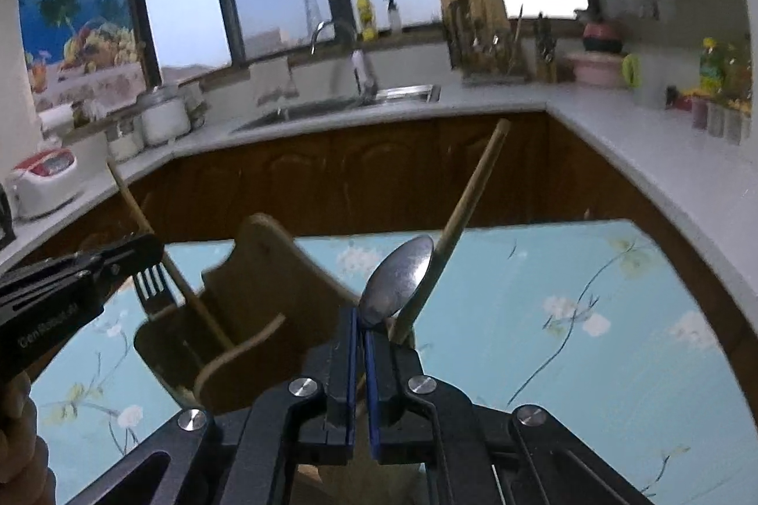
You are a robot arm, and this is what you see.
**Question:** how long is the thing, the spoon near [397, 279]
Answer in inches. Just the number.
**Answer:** 1.4

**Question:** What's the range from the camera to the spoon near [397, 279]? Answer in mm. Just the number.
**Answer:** 110

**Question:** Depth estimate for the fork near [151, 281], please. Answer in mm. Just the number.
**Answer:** 186

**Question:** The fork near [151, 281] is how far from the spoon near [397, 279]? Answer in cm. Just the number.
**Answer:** 15.4

